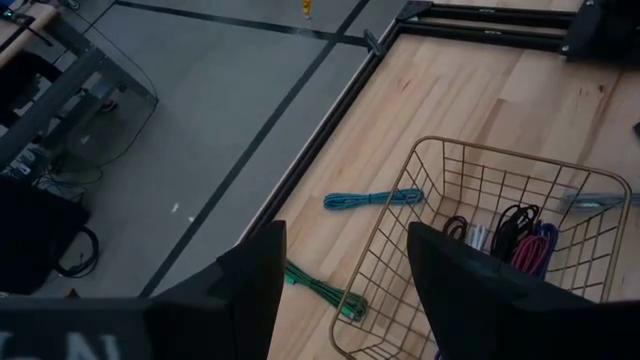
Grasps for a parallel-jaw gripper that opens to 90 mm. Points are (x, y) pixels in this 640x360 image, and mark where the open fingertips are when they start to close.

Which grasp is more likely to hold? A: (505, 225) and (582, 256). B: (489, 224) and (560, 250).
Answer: B

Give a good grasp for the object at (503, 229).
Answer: [[487, 225], [563, 248]]

